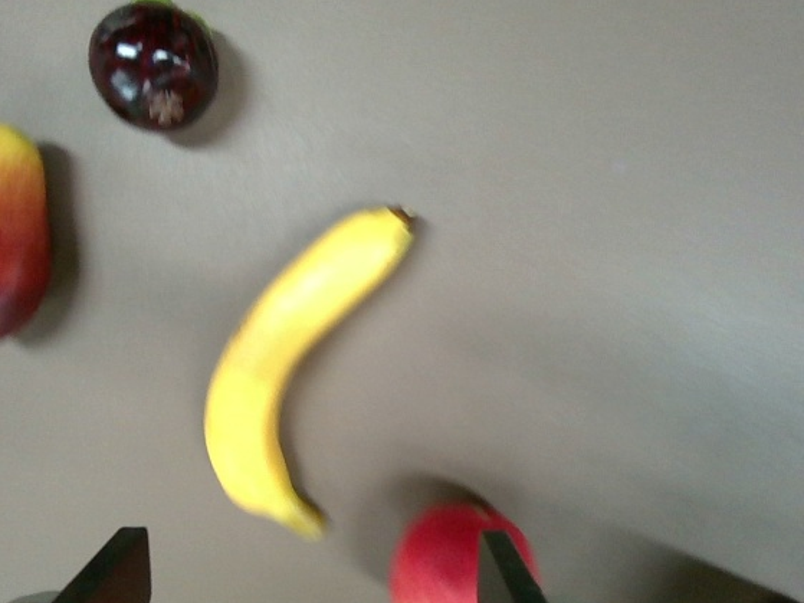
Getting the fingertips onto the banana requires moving 0 inches to the right, 4 inches up and 5 inches forward.
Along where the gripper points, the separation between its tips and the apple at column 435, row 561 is 4 inches.
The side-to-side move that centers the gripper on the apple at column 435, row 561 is 2 inches to the right.
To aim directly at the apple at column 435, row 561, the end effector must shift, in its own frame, down.
